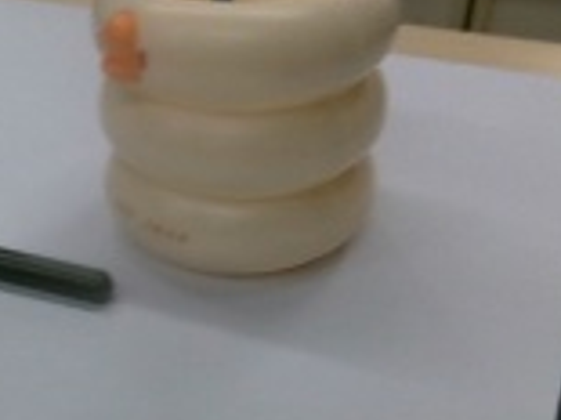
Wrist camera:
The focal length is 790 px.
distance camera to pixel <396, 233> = 316 mm
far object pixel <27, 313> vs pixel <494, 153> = pixel <494, 153>
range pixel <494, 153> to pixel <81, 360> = 212 mm
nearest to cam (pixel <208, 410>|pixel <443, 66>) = pixel <208, 410>
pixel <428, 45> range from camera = 529 mm
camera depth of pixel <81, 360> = 245 mm
